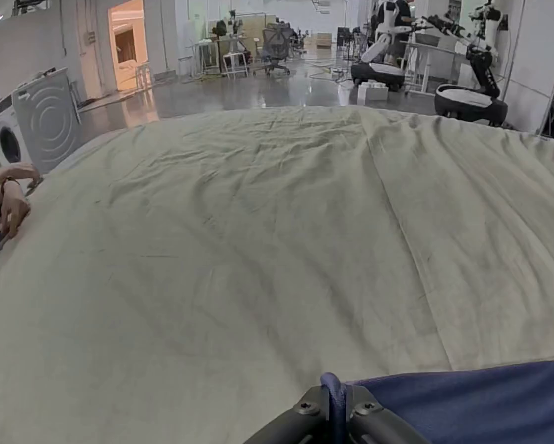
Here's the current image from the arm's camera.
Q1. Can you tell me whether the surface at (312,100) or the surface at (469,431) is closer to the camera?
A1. The surface at (469,431).

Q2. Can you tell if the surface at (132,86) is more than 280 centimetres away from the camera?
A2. Yes.

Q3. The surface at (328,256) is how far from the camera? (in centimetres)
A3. 28.7 centimetres.

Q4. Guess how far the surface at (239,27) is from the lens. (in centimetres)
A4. 534.4 centimetres.

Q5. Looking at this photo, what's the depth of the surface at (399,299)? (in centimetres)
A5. 23.2 centimetres.

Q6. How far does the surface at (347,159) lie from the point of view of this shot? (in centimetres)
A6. 47.8 centimetres.

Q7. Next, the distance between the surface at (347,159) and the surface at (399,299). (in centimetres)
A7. 30.5 centimetres.

